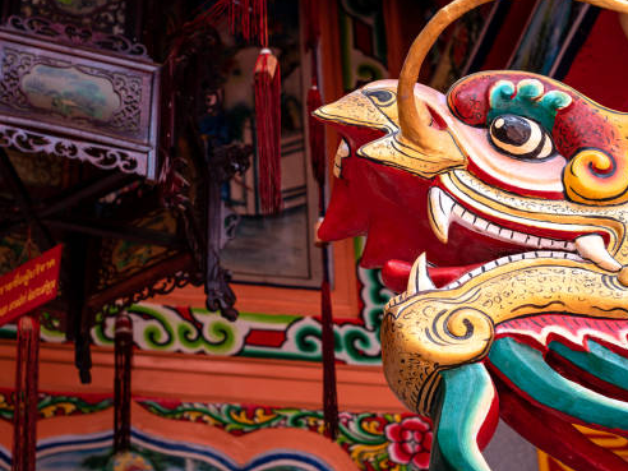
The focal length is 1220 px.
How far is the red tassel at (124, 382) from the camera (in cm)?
312.7
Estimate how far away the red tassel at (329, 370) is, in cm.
278.9
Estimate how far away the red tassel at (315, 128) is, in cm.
295.9
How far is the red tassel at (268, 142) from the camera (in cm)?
263.5
